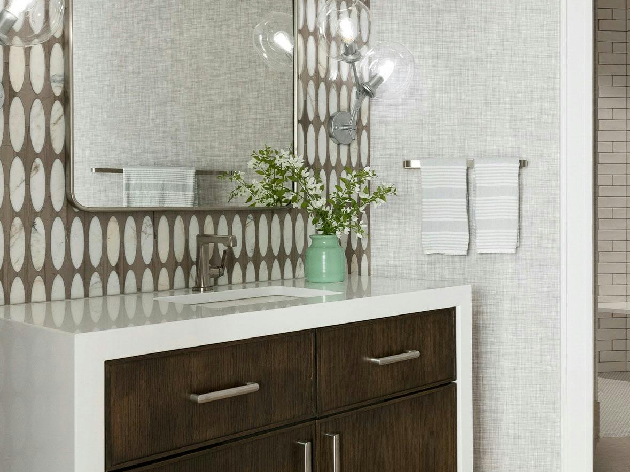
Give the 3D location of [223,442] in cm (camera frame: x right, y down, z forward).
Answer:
(-19, 44, 182)

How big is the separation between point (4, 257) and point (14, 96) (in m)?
0.38

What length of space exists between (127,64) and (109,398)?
98cm

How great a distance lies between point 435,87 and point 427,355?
3.37ft

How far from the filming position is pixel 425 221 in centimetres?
282

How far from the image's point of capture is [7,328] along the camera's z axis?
181cm

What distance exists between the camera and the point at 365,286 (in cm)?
234

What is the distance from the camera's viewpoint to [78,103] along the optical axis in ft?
7.11

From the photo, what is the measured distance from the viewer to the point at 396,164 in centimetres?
289

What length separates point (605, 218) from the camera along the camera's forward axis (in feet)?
18.2

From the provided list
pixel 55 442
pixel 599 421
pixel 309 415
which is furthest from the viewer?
pixel 599 421

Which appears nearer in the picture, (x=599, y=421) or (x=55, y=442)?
(x=55, y=442)

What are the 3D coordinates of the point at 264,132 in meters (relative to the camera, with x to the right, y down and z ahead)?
(-0.15, -0.32, 2.57)

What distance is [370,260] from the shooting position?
292cm

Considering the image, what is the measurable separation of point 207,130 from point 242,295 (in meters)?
0.50

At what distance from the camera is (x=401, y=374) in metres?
2.18

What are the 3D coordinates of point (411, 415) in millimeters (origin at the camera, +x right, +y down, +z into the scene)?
(260, 478, 2215)

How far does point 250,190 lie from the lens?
2.46 meters

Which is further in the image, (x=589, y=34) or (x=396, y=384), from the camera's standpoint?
(x=589, y=34)

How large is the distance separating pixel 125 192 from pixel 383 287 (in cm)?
73

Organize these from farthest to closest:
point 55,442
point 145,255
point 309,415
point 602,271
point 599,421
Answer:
point 602,271, point 599,421, point 145,255, point 309,415, point 55,442

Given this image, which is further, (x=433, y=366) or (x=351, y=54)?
(x=351, y=54)

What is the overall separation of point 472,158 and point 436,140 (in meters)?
0.14
